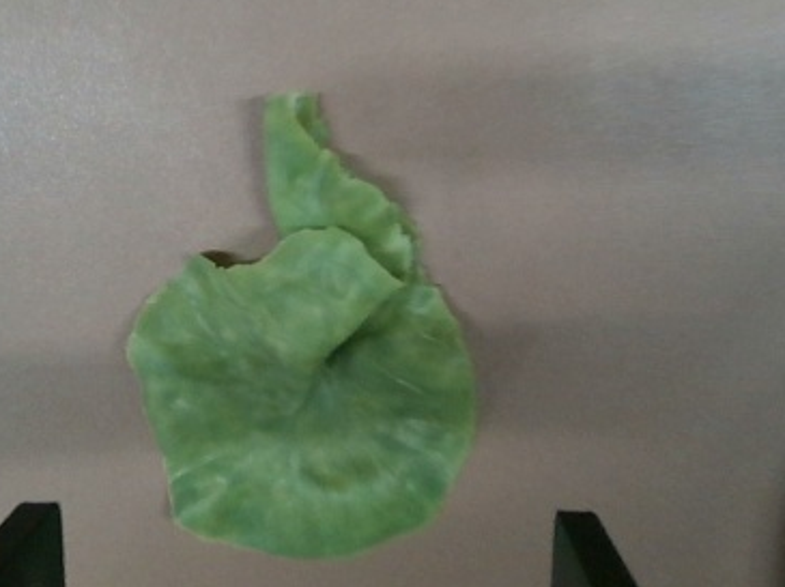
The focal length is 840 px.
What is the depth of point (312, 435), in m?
0.27
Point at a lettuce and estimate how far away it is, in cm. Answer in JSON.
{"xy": [300, 431], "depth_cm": 26.5}
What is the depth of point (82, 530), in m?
0.27
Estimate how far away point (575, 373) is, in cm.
27.1
